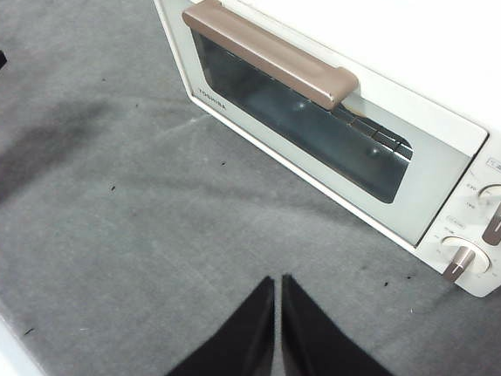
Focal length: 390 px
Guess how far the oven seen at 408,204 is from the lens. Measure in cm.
Somewhere near 30.9 centimetres.
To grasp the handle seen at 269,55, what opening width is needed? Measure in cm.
2.4 centimetres
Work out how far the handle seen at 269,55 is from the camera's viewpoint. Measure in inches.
10.1 inches or so.
